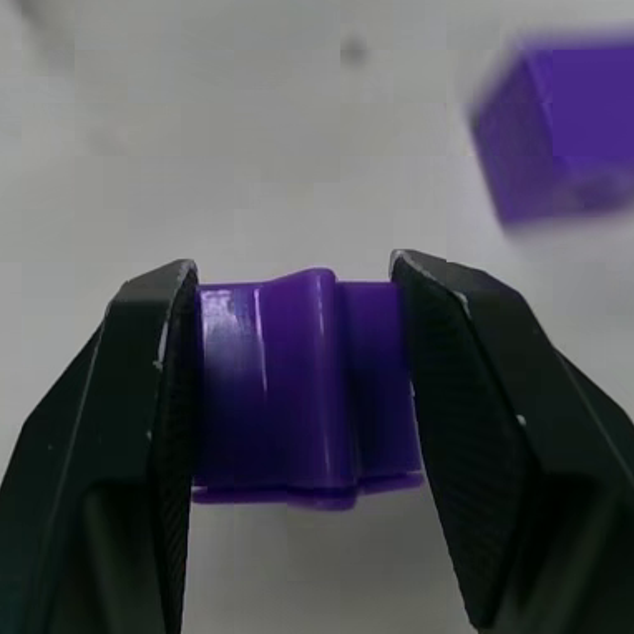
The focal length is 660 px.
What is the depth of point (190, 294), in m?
0.091
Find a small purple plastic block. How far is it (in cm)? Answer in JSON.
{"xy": [583, 131], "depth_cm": 11.5}
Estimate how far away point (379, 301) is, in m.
0.091
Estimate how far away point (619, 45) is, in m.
0.120
